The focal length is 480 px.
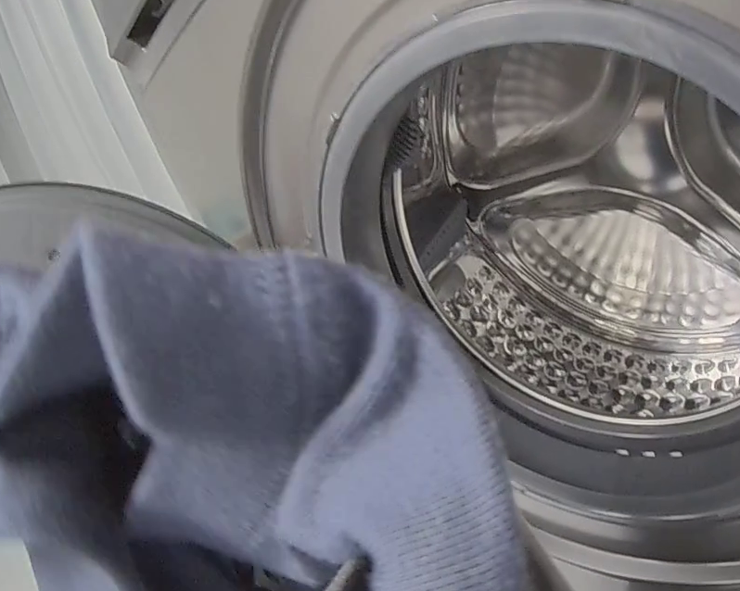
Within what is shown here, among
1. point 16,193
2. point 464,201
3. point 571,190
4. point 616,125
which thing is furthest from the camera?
point 464,201

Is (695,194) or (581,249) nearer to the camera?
(695,194)

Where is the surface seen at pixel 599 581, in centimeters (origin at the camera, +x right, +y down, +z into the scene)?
(17.5, 23.7, 33.6)

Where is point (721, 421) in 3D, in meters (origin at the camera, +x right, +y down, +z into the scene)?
(0.233, 0.093, 0.273)

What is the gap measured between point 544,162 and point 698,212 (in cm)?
17.5

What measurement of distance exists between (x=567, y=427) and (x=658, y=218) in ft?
0.816

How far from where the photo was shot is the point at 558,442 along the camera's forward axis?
0.357 metres

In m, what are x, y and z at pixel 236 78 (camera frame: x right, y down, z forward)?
(-0.090, -0.139, 0.293)

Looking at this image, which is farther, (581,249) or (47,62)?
(47,62)

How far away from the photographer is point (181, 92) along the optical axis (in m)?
0.344

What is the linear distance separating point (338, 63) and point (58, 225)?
222mm

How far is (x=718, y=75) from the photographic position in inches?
5.06

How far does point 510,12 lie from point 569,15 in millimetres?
25

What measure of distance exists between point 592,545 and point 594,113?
0.391 metres

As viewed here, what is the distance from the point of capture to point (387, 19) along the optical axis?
0.213 metres

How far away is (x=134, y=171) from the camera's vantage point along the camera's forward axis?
4.695 feet

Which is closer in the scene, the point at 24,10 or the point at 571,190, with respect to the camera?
the point at 571,190

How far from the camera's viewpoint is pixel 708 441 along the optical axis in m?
0.274

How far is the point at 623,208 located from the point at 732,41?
0.374 m

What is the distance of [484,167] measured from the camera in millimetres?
555

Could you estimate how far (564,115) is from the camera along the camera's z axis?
45.0 centimetres

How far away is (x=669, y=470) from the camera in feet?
0.911

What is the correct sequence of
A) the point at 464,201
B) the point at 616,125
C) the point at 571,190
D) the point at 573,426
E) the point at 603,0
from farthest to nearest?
the point at 464,201 > the point at 571,190 > the point at 616,125 > the point at 573,426 > the point at 603,0
